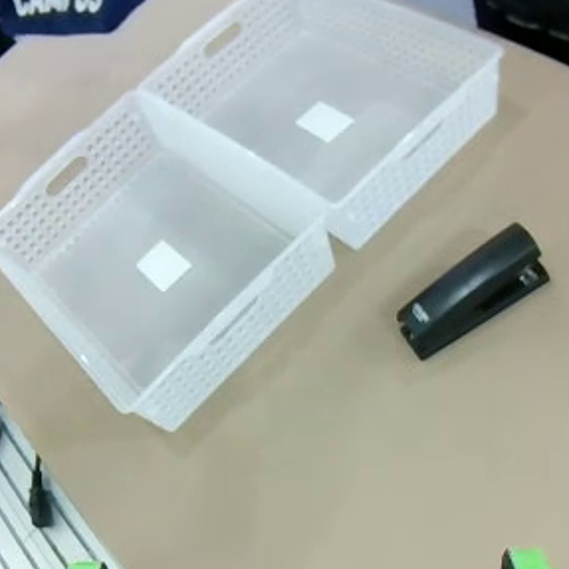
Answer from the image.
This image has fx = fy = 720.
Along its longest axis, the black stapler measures 12 cm.
